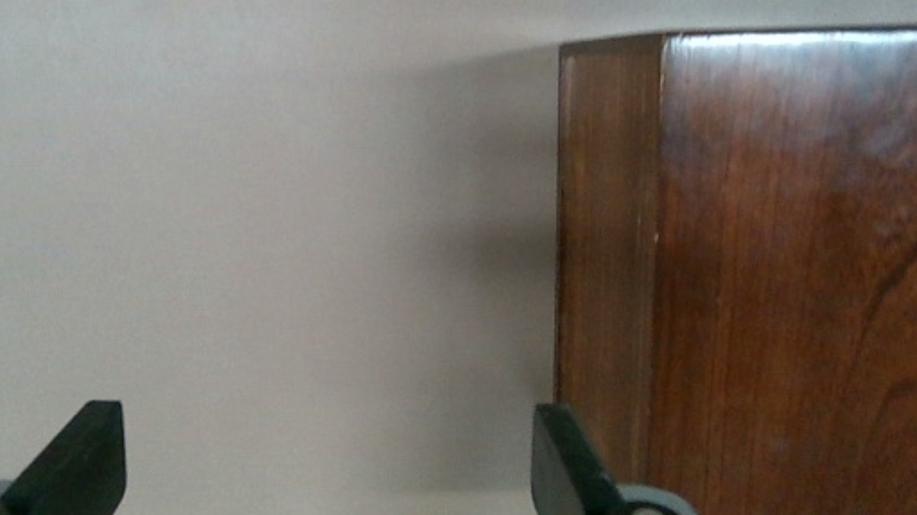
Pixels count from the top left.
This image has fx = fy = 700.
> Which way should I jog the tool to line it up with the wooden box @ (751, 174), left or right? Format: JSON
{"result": "right"}
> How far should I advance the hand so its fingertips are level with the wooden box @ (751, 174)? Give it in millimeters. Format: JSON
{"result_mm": 226}
